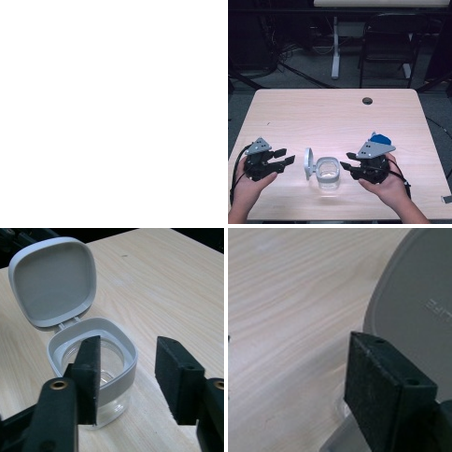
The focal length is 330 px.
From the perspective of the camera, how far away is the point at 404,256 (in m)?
0.133

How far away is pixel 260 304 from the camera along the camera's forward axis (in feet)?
0.978

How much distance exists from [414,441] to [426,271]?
0.223 feet

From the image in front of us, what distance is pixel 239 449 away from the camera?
0.211 m

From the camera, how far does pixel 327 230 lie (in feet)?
1.322

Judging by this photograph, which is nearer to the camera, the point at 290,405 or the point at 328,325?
the point at 290,405

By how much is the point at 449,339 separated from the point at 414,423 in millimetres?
61

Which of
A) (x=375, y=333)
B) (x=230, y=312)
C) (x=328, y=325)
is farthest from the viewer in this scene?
(x=328, y=325)

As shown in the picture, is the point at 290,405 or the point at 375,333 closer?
the point at 375,333

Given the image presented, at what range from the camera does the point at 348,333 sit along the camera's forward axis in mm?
310

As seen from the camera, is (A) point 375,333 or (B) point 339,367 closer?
(A) point 375,333

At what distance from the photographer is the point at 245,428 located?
0.222 meters

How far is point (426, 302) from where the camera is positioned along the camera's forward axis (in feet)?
0.445

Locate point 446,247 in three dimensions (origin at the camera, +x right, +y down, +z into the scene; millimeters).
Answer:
(35, -31, 124)

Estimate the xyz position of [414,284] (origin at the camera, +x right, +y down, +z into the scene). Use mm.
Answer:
(27, -21, 135)

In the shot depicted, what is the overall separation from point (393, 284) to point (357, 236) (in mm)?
289

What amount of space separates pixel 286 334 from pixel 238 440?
10.5 cm

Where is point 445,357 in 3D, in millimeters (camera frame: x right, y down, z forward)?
(40, 7, 141)

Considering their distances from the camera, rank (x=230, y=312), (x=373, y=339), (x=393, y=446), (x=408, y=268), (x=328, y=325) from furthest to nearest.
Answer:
(x=328, y=325) > (x=230, y=312) > (x=408, y=268) > (x=373, y=339) > (x=393, y=446)

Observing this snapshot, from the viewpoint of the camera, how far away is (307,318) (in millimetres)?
306

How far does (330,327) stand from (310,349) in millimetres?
35

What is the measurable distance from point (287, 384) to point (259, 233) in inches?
7.65

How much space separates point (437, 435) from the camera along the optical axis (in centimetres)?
7.8
